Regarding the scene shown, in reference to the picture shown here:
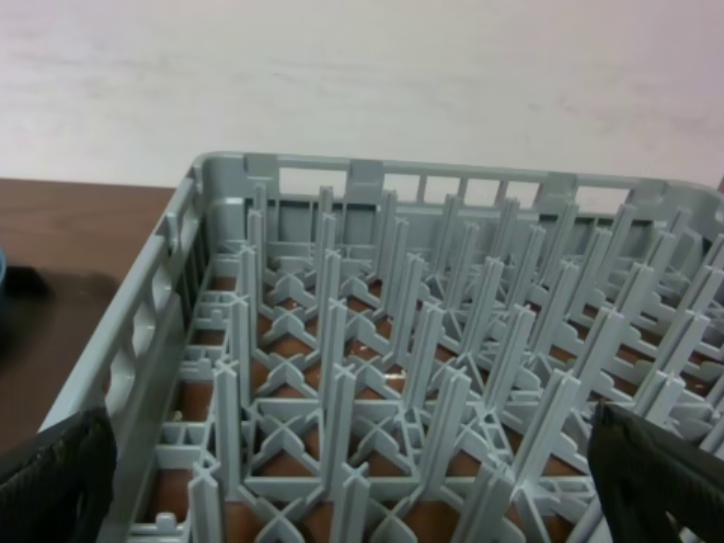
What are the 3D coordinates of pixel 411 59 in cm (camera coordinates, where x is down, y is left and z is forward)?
(-23.3, -5.3, 53.8)

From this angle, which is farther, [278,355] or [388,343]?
[388,343]

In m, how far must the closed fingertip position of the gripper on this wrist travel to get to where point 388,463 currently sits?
0.196

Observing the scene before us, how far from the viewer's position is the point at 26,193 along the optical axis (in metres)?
0.536

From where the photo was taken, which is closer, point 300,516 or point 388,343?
point 300,516

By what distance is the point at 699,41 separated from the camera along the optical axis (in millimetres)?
554

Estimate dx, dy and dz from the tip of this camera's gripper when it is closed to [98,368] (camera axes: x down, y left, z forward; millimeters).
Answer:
(5, 103, 99)

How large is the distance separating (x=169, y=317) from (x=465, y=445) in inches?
7.60

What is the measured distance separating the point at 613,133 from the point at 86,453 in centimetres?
65.4

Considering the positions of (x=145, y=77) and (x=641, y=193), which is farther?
(x=145, y=77)

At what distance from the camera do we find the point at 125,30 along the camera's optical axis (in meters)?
0.500

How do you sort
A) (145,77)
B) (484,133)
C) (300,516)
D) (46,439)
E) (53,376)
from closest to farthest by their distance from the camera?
(46,439)
(300,516)
(53,376)
(145,77)
(484,133)

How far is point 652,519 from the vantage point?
0.253 feet

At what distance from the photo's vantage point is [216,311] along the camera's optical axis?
14.29 inches

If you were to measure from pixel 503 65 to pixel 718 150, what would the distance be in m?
0.307

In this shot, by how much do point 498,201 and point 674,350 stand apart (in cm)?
19.8

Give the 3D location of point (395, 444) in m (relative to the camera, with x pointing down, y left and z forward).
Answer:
(0.097, -0.019, 0.276)

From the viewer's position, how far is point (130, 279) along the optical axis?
24.6cm

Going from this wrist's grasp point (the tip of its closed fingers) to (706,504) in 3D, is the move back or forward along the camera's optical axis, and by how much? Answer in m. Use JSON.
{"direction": "back", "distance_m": 0.029}

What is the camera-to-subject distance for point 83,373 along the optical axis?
0.618 ft

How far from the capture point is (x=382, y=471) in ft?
0.890

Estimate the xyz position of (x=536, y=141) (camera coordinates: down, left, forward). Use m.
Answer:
(-0.157, -0.209, 0.597)

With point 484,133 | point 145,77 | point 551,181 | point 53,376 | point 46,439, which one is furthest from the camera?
point 484,133

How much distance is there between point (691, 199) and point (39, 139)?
696 mm

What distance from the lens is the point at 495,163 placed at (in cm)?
60.7

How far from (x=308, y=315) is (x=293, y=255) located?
0.093 meters

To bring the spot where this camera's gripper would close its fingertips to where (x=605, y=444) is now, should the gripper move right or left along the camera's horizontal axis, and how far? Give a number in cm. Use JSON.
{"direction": "right", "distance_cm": 4.8}
